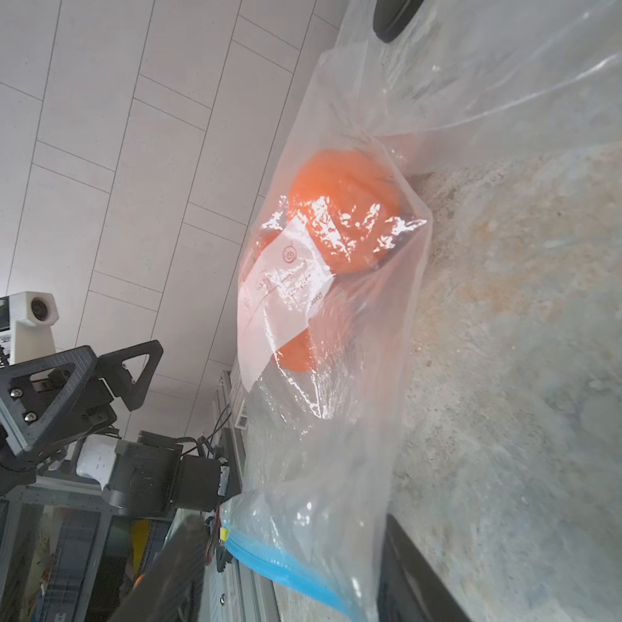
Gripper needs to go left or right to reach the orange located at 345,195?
right
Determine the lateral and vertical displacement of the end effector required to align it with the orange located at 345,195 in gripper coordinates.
right by 0.032 meters and up by 0.057 meters
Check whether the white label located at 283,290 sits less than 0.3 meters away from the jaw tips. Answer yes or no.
yes
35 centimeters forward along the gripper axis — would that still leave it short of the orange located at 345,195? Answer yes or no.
no
